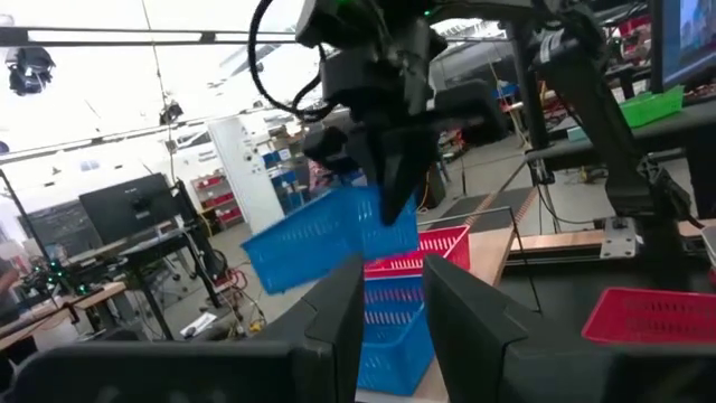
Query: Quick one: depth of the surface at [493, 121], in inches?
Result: 11.1 inches
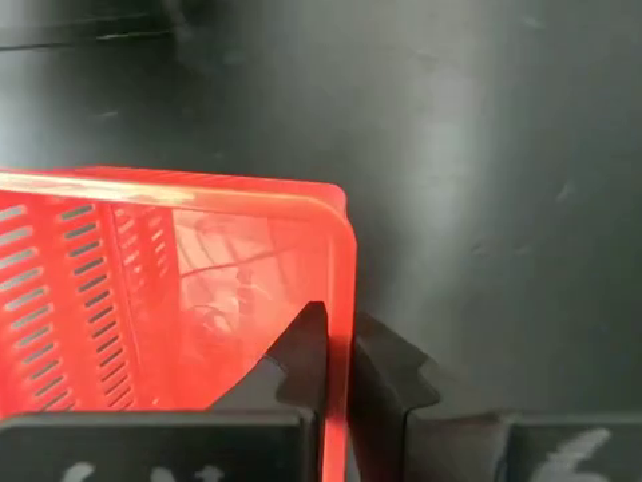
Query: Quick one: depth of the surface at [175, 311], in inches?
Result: 7.6 inches
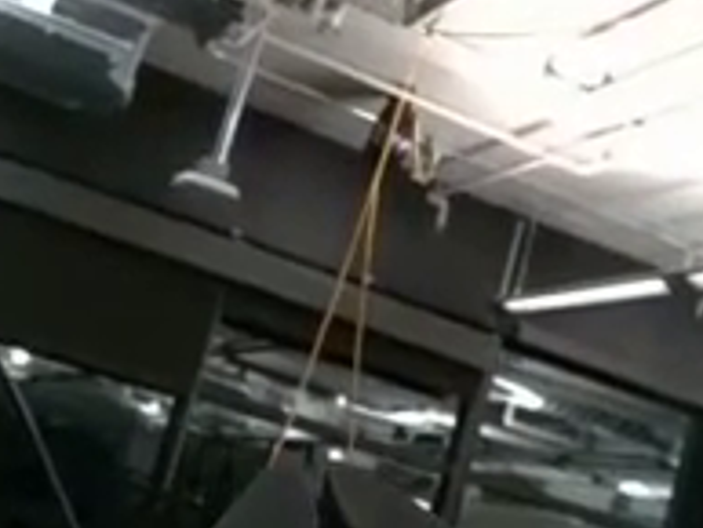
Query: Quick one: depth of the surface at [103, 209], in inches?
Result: 166.9 inches
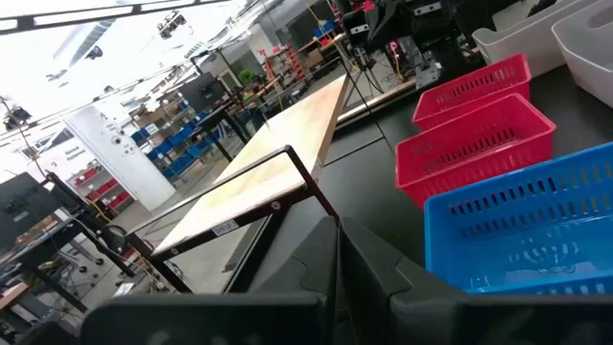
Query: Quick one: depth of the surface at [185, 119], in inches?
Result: 172.3 inches
